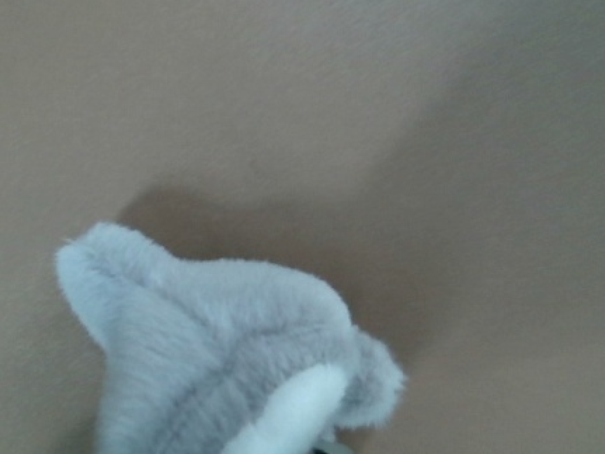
For the surface at column 360, row 124 and the plush near column 219, row 367, how much farther from the camera is the first?
A) 22 millimetres
B) 40 millimetres
B) 40 millimetres

If I'm looking through this camera, how far away is the surface at column 372, row 277?
A) 166 millimetres
B) 360 millimetres
A) 166 millimetres

For this photo, is the surface at column 170, row 361 or the surface at column 77, row 135 closer to the camera?
A) the surface at column 77, row 135
B) the surface at column 170, row 361
B) the surface at column 170, row 361

How far away does the surface at column 470, row 381 sit from the point where this was shot?
A) 171 millimetres
B) 81 millimetres
C) 359 millimetres
D) 39 millimetres
A) 171 millimetres

I want to know how far the surface at column 500, row 257 is from the camera.
A) 165 millimetres
B) 269 millimetres
C) 439 millimetres
D) 718 millimetres
A) 165 millimetres

How far from the camera would you say the surface at column 32, row 156 is?
A) 112 millimetres
B) 230 millimetres
C) 161 millimetres
D) 329 millimetres
C) 161 millimetres

